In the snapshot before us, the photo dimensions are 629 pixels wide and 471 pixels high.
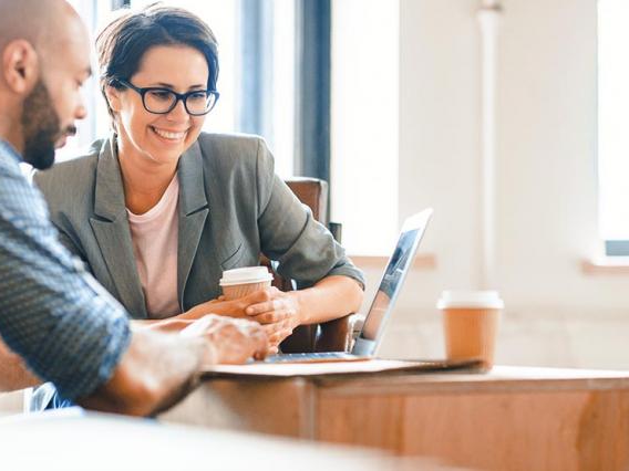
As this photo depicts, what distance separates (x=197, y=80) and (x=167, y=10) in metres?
0.15

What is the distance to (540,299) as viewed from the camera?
12.0ft

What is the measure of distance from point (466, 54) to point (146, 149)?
161 cm

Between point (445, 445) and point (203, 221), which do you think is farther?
point (203, 221)

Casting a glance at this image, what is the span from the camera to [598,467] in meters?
1.44

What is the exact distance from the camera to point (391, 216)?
11.9ft

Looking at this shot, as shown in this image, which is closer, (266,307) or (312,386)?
(312,386)

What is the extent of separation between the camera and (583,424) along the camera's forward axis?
4.71 ft

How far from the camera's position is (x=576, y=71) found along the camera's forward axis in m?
3.67

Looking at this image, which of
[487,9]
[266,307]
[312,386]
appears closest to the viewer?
[312,386]

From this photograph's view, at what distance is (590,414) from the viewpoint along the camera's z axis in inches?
56.6

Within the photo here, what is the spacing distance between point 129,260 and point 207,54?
0.44m

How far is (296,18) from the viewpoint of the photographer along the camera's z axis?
385 cm

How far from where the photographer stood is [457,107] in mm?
3647

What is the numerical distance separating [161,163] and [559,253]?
5.65 feet

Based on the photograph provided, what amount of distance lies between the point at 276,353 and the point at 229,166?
1.54ft

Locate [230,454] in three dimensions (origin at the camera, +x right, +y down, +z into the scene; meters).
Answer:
(-0.03, 0.08, 0.43)

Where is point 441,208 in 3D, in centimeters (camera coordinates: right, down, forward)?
(38, -8, 364)

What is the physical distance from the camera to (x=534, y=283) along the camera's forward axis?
3665 mm

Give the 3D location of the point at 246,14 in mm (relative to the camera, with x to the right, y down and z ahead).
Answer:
(-218, -707, 3821)

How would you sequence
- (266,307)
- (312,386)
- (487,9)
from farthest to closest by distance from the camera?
(487,9) > (266,307) > (312,386)

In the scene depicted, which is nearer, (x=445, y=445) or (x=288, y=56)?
(x=445, y=445)

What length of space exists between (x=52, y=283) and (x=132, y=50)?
110 centimetres
